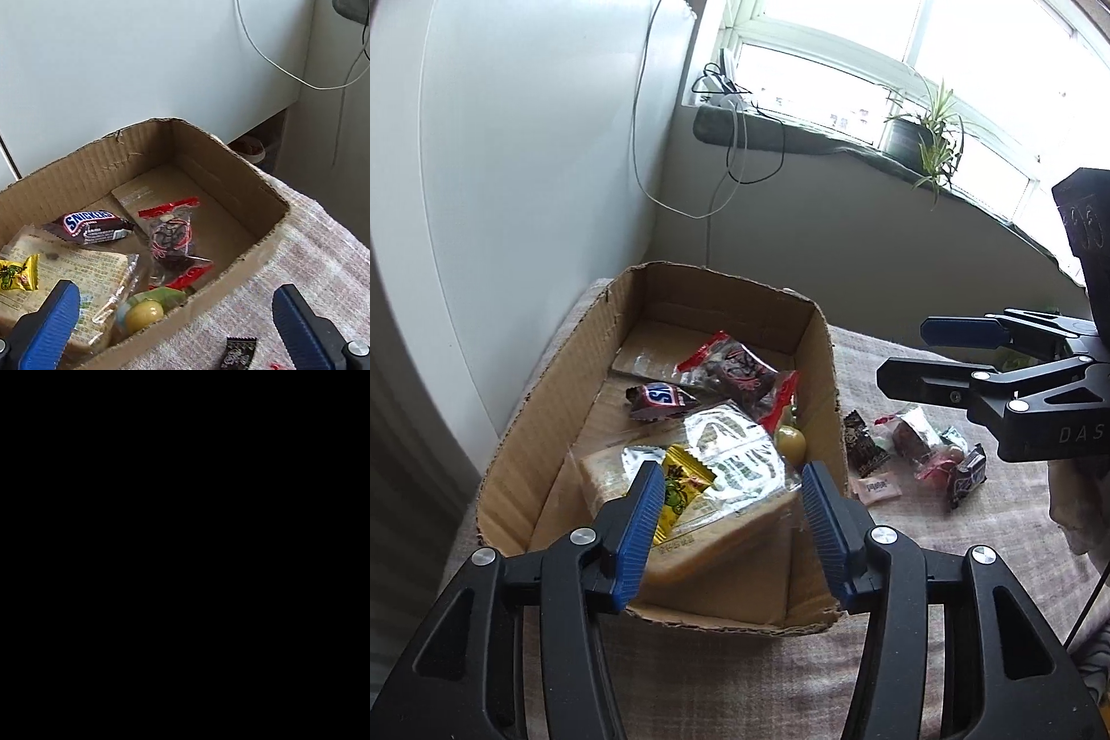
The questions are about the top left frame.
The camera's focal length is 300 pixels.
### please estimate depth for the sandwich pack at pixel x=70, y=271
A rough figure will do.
approximately 20 cm

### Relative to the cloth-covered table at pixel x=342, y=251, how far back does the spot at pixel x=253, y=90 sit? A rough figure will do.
approximately 28 cm

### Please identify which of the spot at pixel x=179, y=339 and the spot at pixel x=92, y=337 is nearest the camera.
the spot at pixel x=92, y=337

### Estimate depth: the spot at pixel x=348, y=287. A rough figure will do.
approximately 23 cm

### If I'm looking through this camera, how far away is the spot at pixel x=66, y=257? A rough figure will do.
approximately 21 cm

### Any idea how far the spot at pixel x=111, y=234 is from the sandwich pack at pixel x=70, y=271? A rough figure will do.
approximately 5 cm

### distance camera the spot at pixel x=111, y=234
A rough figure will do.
approximately 25 cm

